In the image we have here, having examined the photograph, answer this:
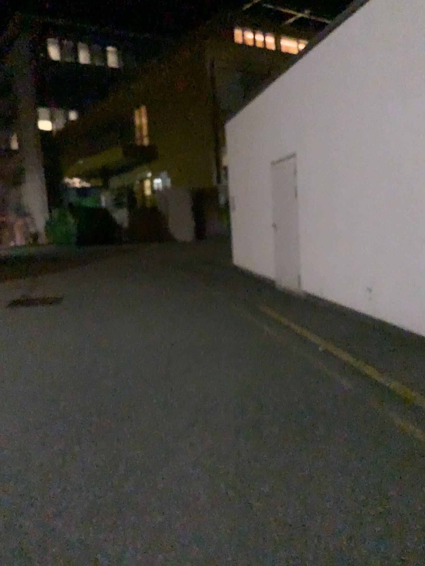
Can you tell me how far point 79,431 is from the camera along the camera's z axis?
3129 millimetres

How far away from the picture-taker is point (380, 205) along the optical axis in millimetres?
4910

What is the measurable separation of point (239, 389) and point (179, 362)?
0.87 m

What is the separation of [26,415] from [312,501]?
6.88 ft

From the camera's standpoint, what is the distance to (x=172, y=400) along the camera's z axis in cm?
356

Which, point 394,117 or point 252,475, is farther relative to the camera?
point 394,117

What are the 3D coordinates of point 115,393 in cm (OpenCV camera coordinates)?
(-75, 91, 374)

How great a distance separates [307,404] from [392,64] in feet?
11.0

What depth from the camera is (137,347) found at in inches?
196

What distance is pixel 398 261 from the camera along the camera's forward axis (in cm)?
478

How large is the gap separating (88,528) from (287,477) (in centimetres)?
102

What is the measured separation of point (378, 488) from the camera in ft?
7.90

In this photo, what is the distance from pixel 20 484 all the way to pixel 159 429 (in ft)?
2.90

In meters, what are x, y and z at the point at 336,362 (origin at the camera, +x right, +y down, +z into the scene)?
(1.11, 0.76, 4.27)

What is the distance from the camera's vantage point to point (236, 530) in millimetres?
2125

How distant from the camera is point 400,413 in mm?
3230

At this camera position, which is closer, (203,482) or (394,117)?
(203,482)

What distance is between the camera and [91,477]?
258cm

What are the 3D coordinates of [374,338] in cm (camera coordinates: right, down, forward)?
(166, 63, 491)

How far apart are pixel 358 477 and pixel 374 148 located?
137 inches
